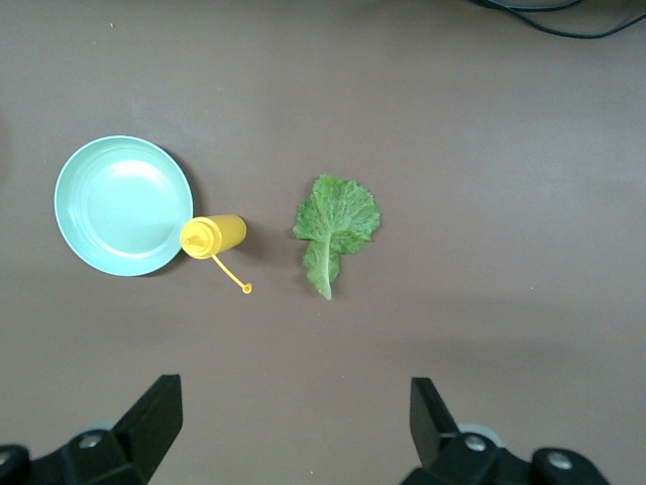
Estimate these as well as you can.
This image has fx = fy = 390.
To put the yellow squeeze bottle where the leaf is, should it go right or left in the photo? right
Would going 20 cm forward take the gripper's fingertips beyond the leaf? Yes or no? no
